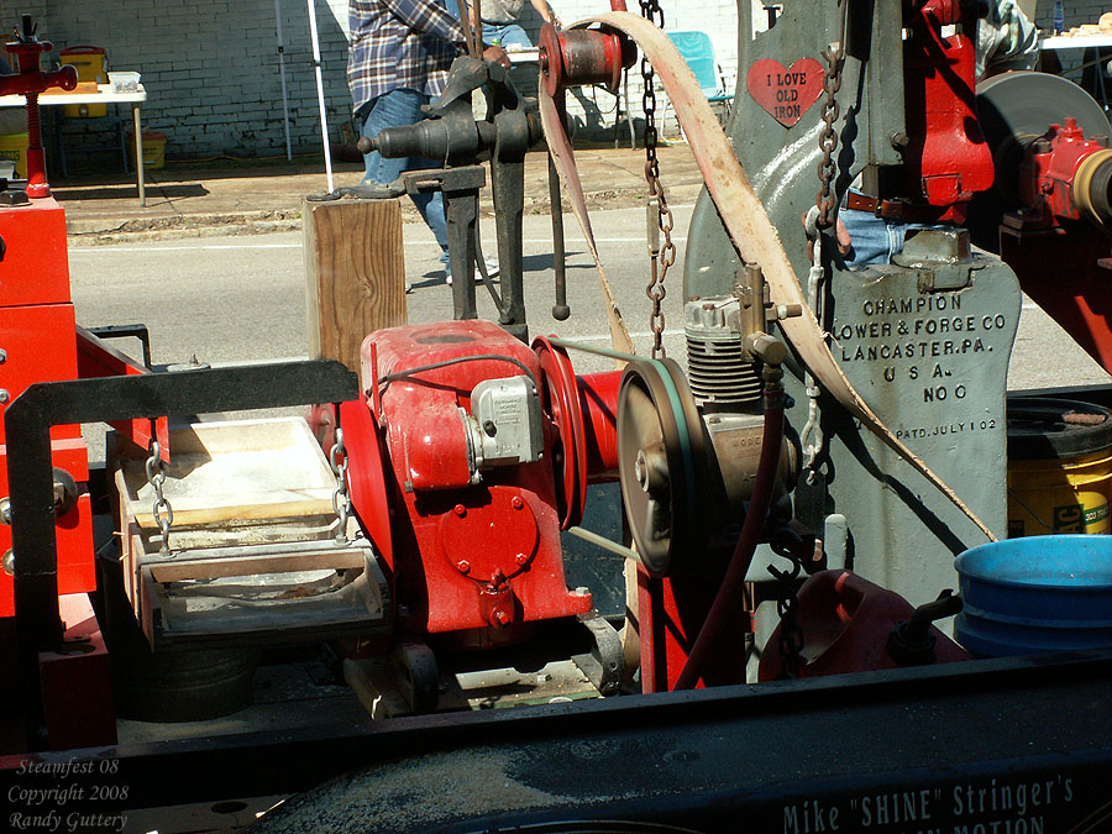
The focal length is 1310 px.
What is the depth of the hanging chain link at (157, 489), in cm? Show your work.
Opposite edges: (151, 444), (169, 552)
True size ≈ 21.8 cm
Size in the image = sqrt((169 - 151)^2 + (552 - 444)^2) = 109 px
Depth = focal length * true size / size in the image = 1310 * 21.8 / 109 = 262.0 cm
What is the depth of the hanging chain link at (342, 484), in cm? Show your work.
Opposite edges: (336, 427), (344, 542)
True size ≈ 23.2 cm
Size in the image = sqrt((344 - 336)^2 + (542 - 427)^2) = 115 px
Depth = focal length * true size / size in the image = 1310 * 23.2 / 115 = 264.3 cm
